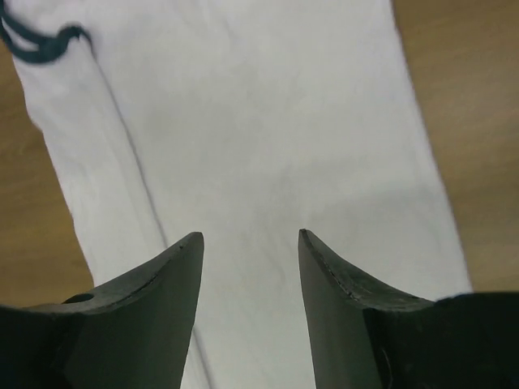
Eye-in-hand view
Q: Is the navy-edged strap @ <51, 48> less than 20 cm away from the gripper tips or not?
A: no
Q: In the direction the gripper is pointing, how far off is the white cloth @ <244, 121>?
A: 14.0 cm
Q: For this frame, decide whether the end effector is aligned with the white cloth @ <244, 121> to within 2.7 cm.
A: no
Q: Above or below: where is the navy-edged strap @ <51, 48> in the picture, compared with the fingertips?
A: above
